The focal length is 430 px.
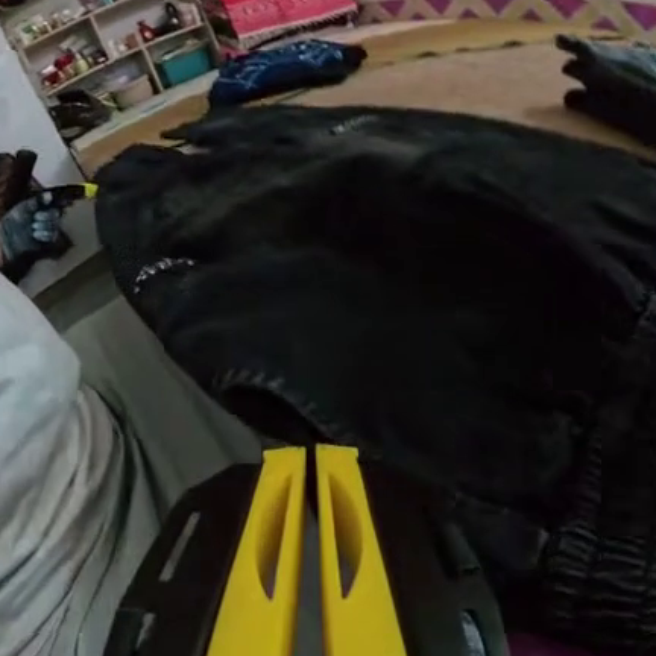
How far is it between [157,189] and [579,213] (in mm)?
667

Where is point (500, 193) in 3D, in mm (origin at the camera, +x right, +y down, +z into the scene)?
(143, -119, 350)

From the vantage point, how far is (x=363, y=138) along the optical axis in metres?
0.60

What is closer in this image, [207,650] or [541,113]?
[207,650]

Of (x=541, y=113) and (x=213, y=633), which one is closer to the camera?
(x=213, y=633)

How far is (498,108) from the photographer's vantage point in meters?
0.66

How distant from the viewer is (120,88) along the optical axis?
2807 millimetres

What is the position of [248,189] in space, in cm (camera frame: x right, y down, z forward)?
(-10.2, -18.5, 55.9)

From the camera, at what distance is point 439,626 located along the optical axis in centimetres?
5.9

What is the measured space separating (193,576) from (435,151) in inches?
20.29

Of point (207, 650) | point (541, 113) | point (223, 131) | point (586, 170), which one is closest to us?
point (207, 650)

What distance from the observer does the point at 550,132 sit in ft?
1.63

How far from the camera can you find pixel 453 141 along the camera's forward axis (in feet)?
1.68

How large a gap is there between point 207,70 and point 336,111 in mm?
2913

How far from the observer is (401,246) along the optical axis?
0.36m

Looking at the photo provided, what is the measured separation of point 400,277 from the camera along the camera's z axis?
1.117ft

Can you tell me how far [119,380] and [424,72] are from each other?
0.97m

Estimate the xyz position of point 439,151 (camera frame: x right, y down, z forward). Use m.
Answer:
(0.128, -0.212, 0.489)

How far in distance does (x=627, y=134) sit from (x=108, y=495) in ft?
2.65

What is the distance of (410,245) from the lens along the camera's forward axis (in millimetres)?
353

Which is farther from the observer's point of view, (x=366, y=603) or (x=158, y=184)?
(x=158, y=184)

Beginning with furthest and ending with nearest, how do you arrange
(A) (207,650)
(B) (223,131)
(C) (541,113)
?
1. (B) (223,131)
2. (C) (541,113)
3. (A) (207,650)

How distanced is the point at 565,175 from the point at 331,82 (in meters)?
0.81
